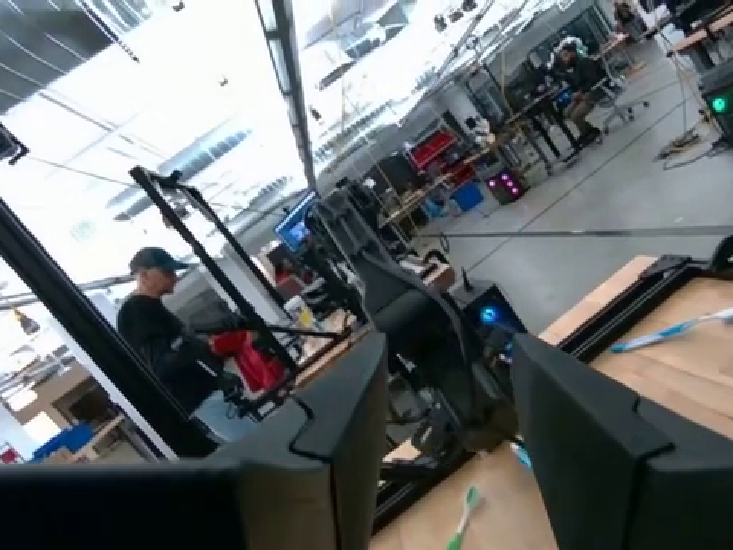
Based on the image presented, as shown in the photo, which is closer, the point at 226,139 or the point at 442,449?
the point at 442,449

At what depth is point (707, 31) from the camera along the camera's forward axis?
2.988 metres

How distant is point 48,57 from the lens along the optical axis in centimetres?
243.5

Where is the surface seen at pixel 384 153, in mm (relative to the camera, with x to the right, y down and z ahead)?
(203, -1315, 5359)

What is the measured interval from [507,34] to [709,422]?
18.293 ft

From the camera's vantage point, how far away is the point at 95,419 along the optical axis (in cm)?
509.5

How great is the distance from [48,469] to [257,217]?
5.229 m

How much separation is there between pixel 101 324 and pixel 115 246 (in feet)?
14.924

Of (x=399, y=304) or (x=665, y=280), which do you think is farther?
(x=665, y=280)

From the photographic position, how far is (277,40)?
306.5 centimetres

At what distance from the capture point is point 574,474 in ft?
0.243

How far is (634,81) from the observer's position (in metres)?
5.168

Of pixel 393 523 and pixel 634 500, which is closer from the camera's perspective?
pixel 634 500

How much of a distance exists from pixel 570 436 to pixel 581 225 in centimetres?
427.2

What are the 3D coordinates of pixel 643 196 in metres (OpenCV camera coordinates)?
(2.130, -0.604, 3.616)

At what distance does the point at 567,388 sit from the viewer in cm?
7.6

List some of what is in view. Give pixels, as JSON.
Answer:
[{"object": "person", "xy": [153, 323]}]

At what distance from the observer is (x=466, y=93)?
208.33 inches
